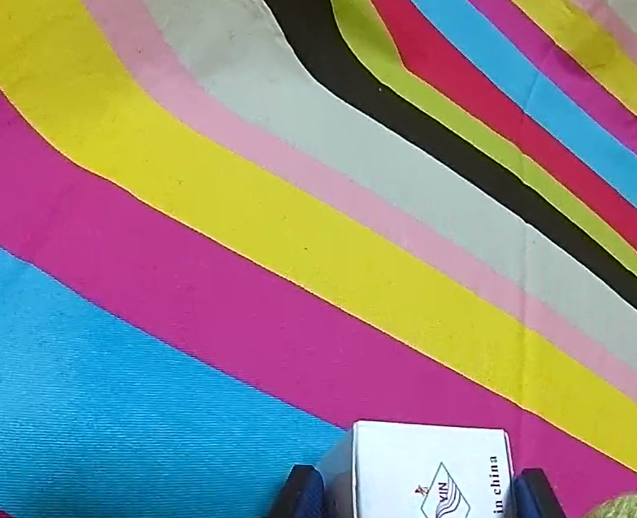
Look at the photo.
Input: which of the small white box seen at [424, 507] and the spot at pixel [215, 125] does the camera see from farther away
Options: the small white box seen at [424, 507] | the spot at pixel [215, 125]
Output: the spot at pixel [215, 125]
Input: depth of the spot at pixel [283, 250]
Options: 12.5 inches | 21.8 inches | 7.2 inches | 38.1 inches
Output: 7.2 inches
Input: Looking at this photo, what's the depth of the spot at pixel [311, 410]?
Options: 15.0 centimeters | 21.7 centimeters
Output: 15.0 centimeters
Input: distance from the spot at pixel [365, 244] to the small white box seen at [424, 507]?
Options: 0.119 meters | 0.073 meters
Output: 0.119 meters
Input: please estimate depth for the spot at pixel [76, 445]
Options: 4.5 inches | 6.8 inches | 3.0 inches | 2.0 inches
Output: 4.5 inches
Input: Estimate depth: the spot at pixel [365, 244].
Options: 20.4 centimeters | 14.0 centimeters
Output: 20.4 centimeters
